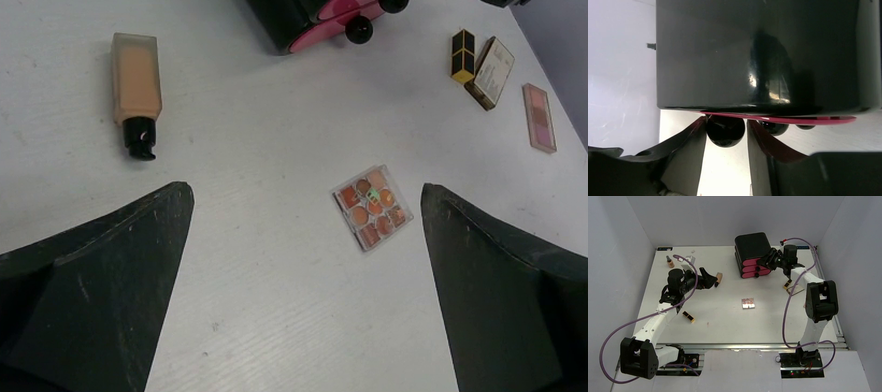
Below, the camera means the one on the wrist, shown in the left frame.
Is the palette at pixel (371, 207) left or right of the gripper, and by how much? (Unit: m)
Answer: 0.056 metres to the right
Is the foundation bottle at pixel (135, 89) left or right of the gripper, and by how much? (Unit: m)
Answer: 0.135 metres to the left
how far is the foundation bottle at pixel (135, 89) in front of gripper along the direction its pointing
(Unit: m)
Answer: About 0.151 metres
